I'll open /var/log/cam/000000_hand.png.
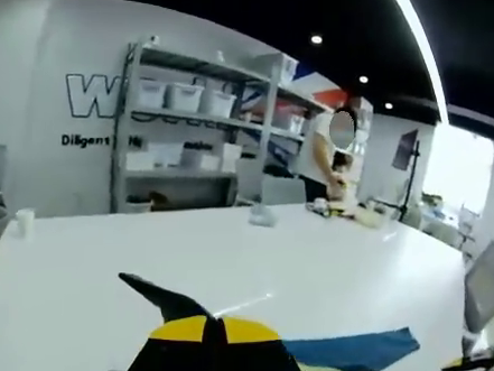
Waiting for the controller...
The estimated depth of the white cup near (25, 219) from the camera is 1.6 ft.
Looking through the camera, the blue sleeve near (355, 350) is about 1.3 ft away.
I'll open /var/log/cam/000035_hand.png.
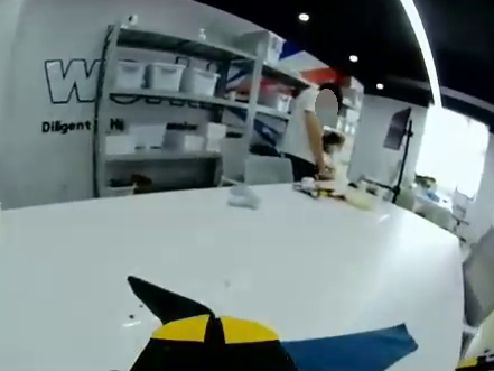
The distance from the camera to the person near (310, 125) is 5.3 ft.
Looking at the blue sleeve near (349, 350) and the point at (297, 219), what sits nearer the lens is the blue sleeve near (349, 350).
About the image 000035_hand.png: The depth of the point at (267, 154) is 12.2 ft.
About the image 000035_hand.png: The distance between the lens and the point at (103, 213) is 2.2 ft.
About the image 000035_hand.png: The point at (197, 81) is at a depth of 6.5 ft.
